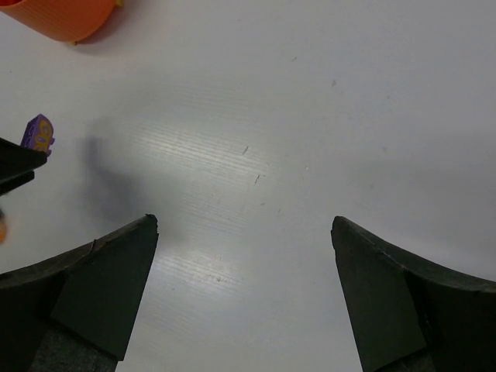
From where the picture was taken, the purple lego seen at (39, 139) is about 337 millimetres away.
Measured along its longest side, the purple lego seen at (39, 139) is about 40 millimetres.
